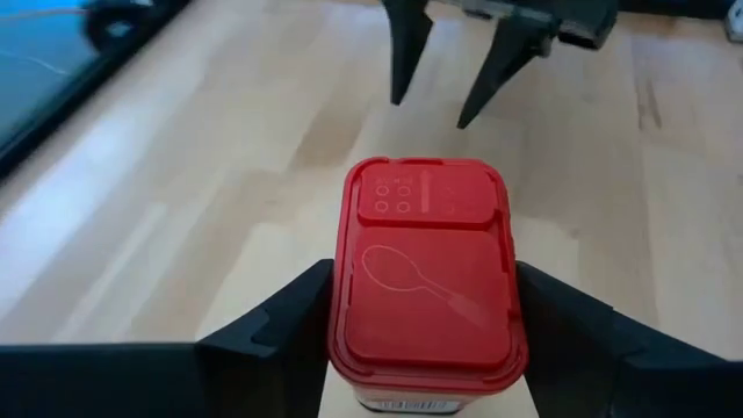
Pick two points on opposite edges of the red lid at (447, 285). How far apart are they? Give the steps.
True size ≈ 4.4 cm
Edge pixels: (333, 285), (517, 285)
Size in the image = 517 − 333 = 184 px
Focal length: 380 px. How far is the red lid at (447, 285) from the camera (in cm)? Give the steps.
Depth = focal length × true size / size in the image = 380 × 4.4 / 184 = 9.1 cm
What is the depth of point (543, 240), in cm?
26.8
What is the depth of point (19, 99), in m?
0.389
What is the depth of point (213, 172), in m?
0.323
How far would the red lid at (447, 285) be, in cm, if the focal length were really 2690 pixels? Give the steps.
Depth = focal length × true size / size in the image = 2690 × 4.4 / 184 = 64.3 cm
